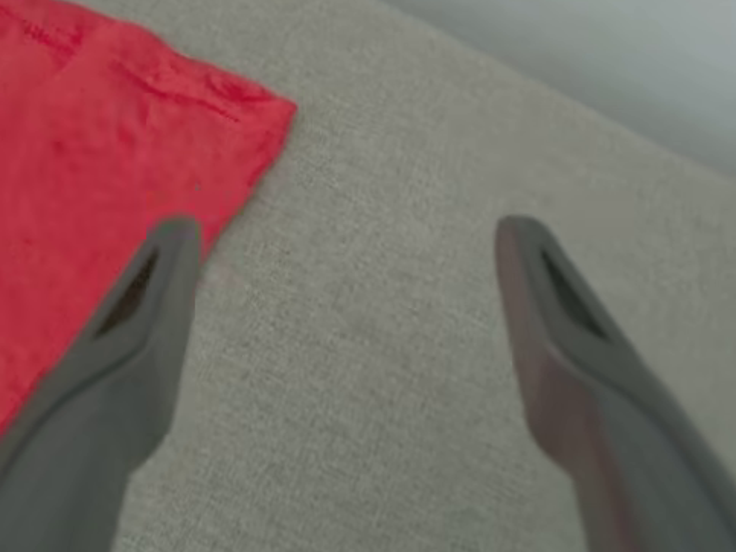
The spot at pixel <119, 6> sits 11 inches from the camera.
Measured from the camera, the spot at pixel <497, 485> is 11 inches away.
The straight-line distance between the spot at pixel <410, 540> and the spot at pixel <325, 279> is 4 inches.
